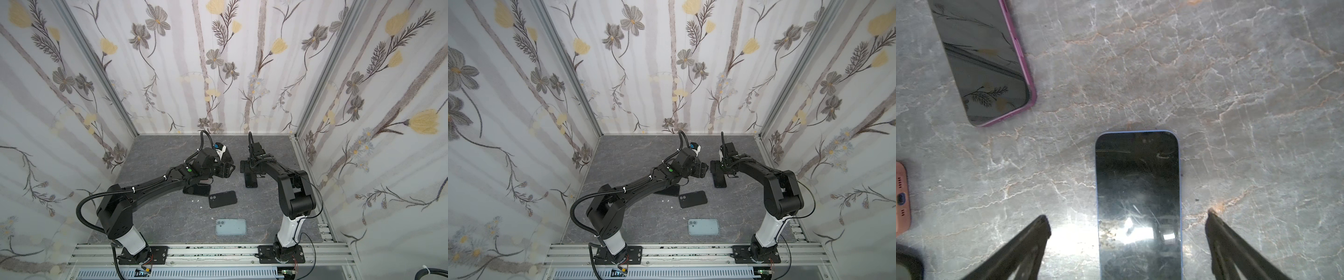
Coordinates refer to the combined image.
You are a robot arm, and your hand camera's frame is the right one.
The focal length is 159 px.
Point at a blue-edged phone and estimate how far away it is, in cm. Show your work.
Location: (1138, 193)
Opposite edges: (1096, 207), (1180, 205)
Size in pixels = sqrt((1180 - 1096)^2 + (207 - 205)^2) = 84 px
Actual size ≈ 7.1 cm
Distance from the camera = focal length * actual size / size in pixels = 159 * 7.1 / 84 = 13.4 cm
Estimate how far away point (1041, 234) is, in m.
0.09
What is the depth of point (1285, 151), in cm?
12.9
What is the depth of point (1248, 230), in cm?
13.3
